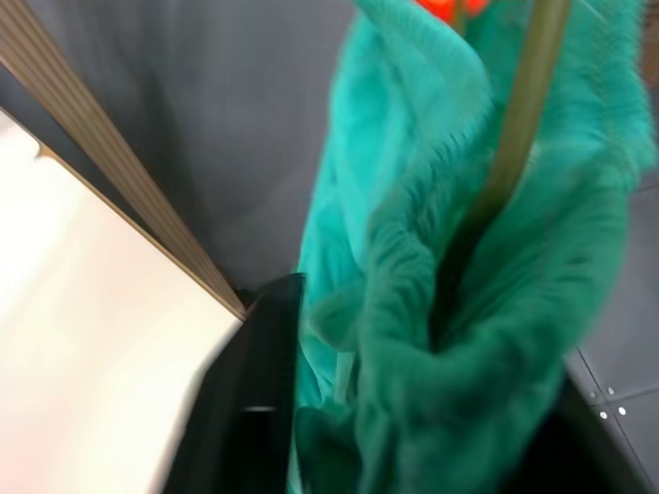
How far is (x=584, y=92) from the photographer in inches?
2.79

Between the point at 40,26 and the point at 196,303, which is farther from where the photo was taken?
the point at 40,26

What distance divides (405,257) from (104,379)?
0.857 ft

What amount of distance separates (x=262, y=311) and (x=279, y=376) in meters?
0.015

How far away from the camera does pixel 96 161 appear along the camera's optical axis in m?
0.382

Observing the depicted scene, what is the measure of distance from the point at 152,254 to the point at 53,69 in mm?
278

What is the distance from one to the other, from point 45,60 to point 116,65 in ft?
0.369

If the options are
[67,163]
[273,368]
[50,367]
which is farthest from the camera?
[67,163]

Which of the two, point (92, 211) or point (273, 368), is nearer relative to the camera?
point (273, 368)

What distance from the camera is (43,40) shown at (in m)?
0.406

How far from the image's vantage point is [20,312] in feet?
0.939

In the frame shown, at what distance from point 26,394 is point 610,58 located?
32.9 cm

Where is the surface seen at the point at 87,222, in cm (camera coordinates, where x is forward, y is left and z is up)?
(32.3, 19.1, 2.0)

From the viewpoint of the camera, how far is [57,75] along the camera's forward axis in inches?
16.77

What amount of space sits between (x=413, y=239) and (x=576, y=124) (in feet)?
0.116

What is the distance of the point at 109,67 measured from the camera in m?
0.519

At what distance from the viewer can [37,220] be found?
327 mm

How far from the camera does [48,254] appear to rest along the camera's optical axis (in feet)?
1.013

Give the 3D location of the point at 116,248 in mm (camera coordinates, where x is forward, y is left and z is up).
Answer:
(308, 159, 0)

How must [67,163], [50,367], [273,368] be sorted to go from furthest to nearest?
[67,163], [50,367], [273,368]

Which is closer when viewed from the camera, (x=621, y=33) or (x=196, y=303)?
(x=621, y=33)

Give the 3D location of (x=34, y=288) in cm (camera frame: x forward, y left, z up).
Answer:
(29.5, 21.4, -2.9)

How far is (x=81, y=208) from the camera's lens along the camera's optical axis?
33.1 centimetres
